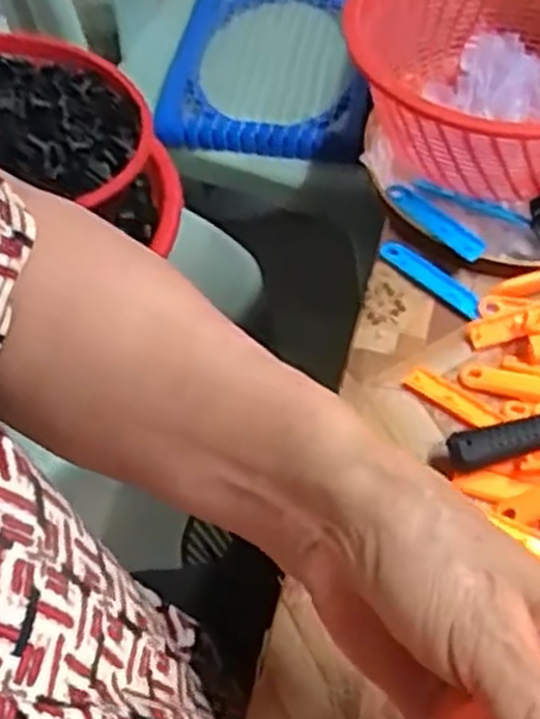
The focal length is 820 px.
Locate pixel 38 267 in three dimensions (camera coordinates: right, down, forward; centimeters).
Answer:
(-8.8, -3.4, 34.0)

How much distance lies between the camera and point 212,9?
114.4cm

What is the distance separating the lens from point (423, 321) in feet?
1.459

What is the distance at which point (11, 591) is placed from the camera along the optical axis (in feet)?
0.752

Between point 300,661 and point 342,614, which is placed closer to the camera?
point 342,614

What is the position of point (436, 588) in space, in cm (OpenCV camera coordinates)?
(4.7, 6.5, 22.5)

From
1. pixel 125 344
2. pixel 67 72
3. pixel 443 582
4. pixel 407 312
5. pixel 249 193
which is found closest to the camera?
pixel 443 582

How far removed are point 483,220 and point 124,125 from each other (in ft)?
1.295

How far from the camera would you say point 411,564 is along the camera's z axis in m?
0.231

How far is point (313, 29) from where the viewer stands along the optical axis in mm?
1136

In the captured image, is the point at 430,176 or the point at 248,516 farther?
the point at 430,176

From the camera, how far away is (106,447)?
1.053 feet

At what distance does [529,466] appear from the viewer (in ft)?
1.214

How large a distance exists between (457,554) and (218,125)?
2.656 ft

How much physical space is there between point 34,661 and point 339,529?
3.74 inches

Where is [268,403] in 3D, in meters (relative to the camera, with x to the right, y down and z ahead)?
(0.000, 0.016, 0.289)

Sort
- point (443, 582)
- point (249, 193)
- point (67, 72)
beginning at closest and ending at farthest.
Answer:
point (443, 582)
point (67, 72)
point (249, 193)

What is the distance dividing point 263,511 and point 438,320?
201 mm

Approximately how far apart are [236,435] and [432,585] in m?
0.094

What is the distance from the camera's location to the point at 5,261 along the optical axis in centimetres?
32.3

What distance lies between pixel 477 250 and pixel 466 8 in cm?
19.8

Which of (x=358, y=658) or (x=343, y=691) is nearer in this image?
(x=358, y=658)

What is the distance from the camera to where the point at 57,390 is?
0.326 m
